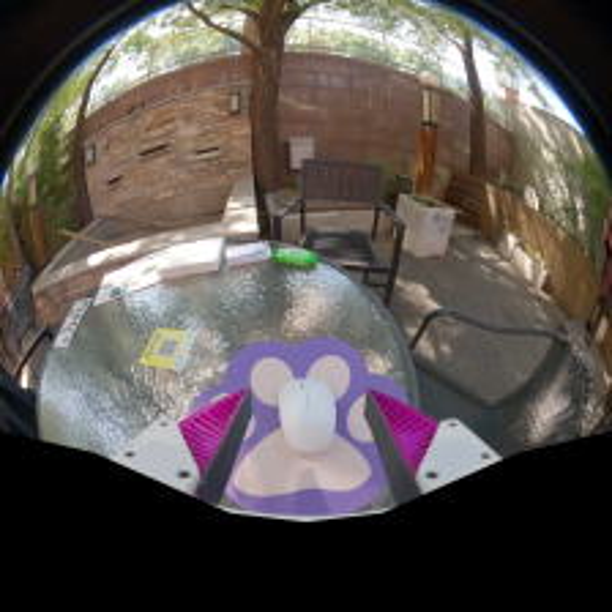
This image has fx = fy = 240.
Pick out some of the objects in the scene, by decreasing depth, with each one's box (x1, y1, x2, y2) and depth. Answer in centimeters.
1. white box: [290, 137, 314, 169]; 264.3 cm
2. white planter box: [396, 194, 456, 257]; 194.5 cm
3. black metal chair: [273, 158, 404, 306]; 124.4 cm
4. green bottle: [273, 249, 317, 268]; 51.9 cm
5. white box: [158, 238, 224, 279]; 51.2 cm
6. yellow card: [139, 328, 194, 372]; 33.8 cm
7. white computer mouse: [279, 380, 336, 454]; 21.5 cm
8. purple paw mouse pad: [189, 339, 410, 516]; 20.4 cm

